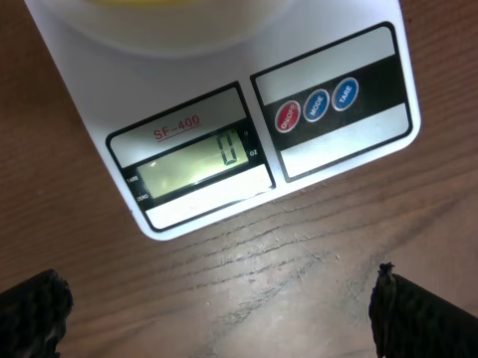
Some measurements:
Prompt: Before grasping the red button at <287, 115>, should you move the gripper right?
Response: yep

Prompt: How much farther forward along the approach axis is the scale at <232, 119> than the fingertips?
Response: 7.8 centimeters ahead.

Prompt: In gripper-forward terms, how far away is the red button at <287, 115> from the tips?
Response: Approximately 8.0 centimeters.

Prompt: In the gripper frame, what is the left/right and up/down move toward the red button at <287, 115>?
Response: You'd move 3.1 centimeters right and 3.2 centimeters up.

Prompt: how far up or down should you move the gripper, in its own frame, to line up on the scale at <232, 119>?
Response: It's 3.0 centimeters up.

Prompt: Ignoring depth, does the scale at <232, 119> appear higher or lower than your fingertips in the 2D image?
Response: The scale at <232, 119> is higher in the 2D image.

